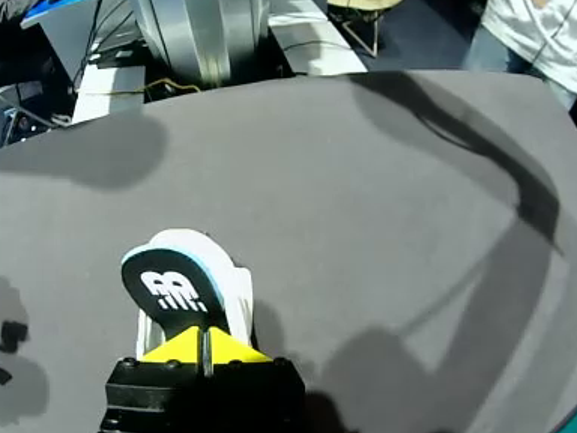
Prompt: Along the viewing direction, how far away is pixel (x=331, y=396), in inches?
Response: Estimated at 10.7 inches.

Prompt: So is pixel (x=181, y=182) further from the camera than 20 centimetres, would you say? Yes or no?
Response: Yes

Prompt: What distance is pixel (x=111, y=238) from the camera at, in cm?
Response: 32.5 centimetres or so.

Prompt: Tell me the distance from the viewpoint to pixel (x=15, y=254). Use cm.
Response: Close to 30.0 centimetres.

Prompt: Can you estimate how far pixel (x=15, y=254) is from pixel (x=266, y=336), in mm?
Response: ~338 millimetres

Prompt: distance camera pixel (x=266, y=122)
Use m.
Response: Maybe 0.412 metres.

